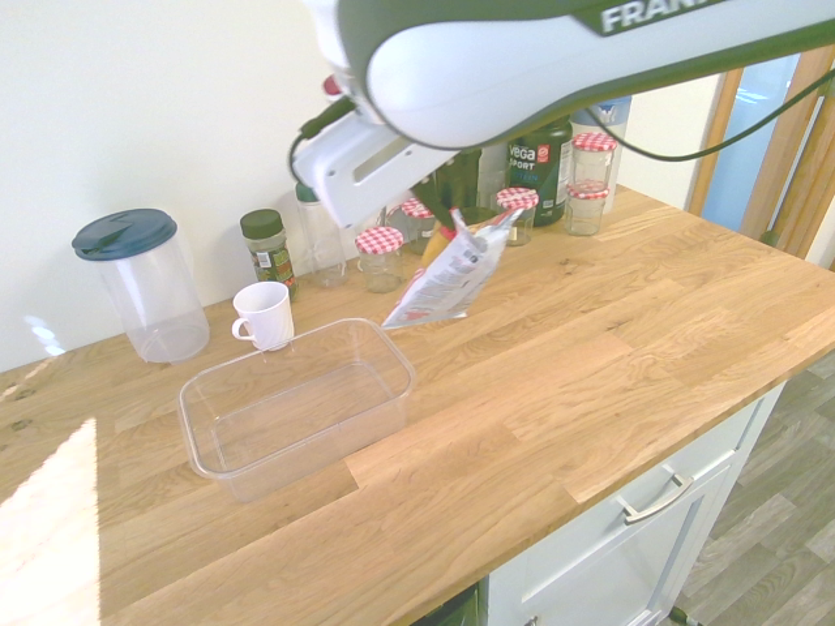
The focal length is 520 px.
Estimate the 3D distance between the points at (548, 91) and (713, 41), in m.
0.059
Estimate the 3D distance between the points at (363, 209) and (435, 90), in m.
0.219
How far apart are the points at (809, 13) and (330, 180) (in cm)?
29.0
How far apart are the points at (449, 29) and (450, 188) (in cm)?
28.7
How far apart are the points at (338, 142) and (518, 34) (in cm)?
20.5
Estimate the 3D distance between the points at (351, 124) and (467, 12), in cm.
20.2
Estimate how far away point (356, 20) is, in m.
0.215
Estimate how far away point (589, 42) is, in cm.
19.2
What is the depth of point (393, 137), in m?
0.395
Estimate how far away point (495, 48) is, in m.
0.197
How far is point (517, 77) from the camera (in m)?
0.205
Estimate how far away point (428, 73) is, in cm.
20.8
